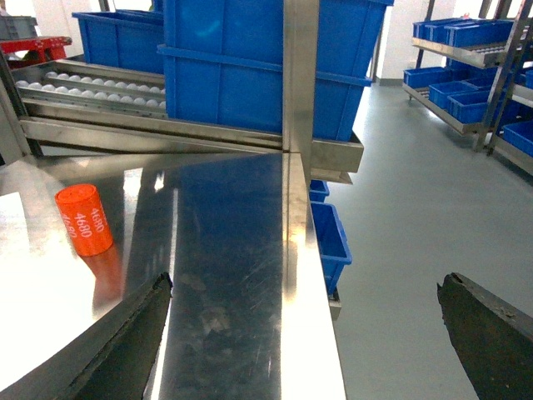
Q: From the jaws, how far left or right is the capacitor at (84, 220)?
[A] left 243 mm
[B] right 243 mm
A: [A] left 243 mm
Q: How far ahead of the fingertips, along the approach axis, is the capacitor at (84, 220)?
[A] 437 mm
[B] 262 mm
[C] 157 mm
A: [B] 262 mm
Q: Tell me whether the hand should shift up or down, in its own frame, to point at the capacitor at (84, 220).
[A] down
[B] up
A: [A] down
